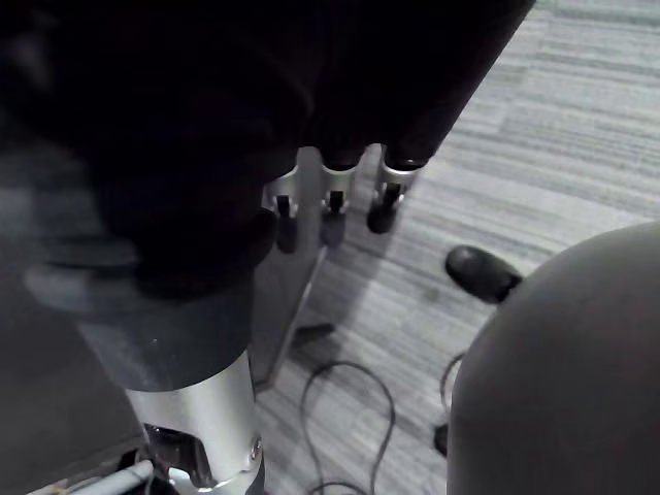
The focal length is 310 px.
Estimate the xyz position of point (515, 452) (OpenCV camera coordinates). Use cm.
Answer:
(6.2, 6.3, 9.7)

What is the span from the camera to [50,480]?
0.224 m

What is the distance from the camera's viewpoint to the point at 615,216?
0.447 meters

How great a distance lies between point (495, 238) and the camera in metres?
0.517

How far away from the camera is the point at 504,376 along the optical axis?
0.366ft

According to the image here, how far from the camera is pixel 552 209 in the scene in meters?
0.482

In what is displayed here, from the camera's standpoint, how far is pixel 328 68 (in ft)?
0.204

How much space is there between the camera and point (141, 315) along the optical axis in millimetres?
71

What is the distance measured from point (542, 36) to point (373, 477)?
836mm

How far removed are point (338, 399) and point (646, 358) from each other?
24.53 inches

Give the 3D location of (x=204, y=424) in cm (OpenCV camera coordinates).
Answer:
(-3.4, 4.9, 9.0)

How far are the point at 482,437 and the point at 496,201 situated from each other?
0.491m

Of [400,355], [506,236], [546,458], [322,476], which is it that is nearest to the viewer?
[546,458]

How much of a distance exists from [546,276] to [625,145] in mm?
496

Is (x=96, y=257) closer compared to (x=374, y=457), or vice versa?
(x=96, y=257)

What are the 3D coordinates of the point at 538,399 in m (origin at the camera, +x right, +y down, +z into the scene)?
(0.068, 0.045, 0.096)

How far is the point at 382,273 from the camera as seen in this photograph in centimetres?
60.2

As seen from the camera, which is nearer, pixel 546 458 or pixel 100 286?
pixel 100 286

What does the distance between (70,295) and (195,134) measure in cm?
4.6

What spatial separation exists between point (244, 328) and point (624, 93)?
0.633m

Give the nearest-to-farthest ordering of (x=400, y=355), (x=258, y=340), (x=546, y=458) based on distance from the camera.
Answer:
1. (x=546, y=458)
2. (x=258, y=340)
3. (x=400, y=355)

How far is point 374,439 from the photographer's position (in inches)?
23.87

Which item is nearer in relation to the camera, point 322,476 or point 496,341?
point 496,341
